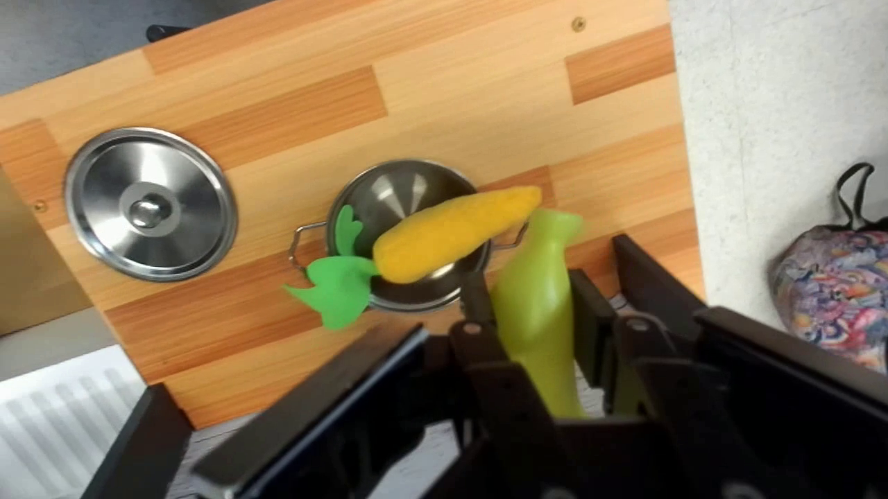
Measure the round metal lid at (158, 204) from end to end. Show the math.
True size ≈ 9.7 cm
Opposite edges: (66, 204), (234, 204)
Size in pixels = 234 - 66 = 168 px
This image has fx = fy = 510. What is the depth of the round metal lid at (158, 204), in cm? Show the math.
Depth = focal length * true size / size in pixels = 510 * 9.7 / 168 = 29.4 cm
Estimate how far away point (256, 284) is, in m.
0.34
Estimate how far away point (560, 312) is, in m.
0.15
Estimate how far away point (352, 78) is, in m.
0.30
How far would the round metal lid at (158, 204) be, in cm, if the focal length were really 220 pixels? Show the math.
Depth = focal length * true size / size in pixels = 220 * 9.7 / 168 = 12.7 cm
